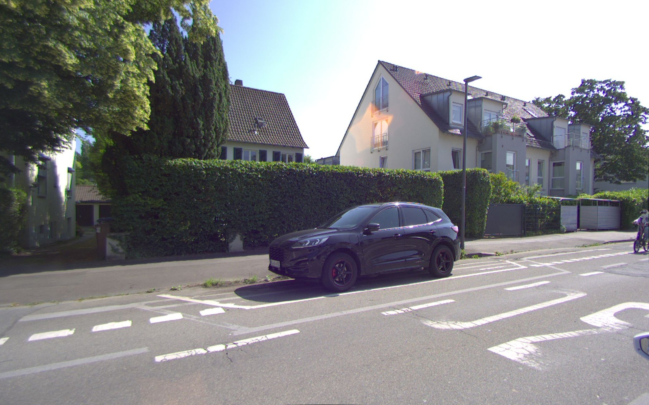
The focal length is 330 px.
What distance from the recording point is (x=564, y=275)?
7.34 m

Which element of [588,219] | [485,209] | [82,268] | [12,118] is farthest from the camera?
[588,219]

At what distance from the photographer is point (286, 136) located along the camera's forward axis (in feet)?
84.6

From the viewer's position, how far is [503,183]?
62.3 feet

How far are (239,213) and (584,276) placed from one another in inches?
347

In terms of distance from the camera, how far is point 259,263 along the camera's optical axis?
8.54 m

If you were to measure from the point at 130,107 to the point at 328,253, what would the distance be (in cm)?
519

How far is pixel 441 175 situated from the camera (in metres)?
17.1

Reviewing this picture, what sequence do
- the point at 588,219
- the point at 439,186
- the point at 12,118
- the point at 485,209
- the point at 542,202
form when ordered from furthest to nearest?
the point at 588,219 > the point at 542,202 > the point at 485,209 > the point at 439,186 > the point at 12,118

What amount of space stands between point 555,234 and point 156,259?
18179mm

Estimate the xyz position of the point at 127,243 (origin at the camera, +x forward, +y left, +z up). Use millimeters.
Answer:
(8810, 5272, -988)

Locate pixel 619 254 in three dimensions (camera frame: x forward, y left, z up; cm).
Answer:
(1067, -936, -152)

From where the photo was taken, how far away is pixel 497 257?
10.1 metres

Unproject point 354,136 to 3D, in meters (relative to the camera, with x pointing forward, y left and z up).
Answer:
(29.75, -2.41, 5.86)

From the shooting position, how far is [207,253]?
9.44m

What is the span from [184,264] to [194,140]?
137 inches

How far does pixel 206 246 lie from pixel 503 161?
68.0 feet

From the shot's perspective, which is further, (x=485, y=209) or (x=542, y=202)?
(x=542, y=202)

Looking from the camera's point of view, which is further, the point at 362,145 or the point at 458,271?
the point at 362,145

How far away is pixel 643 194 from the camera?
25.1m

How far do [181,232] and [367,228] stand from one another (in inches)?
222

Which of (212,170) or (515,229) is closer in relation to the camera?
(212,170)

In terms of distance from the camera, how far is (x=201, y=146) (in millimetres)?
9840
